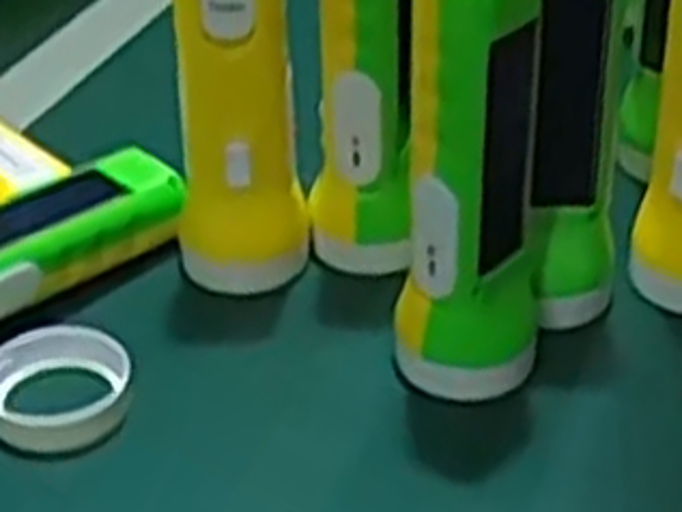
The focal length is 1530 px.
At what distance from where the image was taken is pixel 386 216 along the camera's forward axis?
2.022 ft

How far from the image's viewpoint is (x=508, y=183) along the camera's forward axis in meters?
0.531

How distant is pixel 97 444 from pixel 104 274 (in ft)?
0.320

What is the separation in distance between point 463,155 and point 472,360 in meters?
0.083

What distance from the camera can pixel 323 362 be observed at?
0.578 meters

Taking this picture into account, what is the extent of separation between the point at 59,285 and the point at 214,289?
6.4 cm

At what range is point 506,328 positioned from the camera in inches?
21.60

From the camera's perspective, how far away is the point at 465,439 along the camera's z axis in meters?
0.540

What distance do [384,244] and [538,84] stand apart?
0.112 m

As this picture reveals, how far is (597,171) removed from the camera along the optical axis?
1.871 feet

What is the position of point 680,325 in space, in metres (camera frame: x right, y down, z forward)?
(0.132, 0.027, 0.596)

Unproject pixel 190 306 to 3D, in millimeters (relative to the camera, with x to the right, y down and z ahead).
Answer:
(-60, 20, 611)

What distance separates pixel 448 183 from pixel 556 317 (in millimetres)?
102

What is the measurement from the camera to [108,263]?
24.57 inches

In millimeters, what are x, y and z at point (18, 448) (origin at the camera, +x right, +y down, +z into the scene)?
(-114, 68, 539)

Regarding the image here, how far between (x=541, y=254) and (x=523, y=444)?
7.9cm

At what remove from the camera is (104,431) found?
547 mm

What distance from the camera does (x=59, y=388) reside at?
55.8 cm
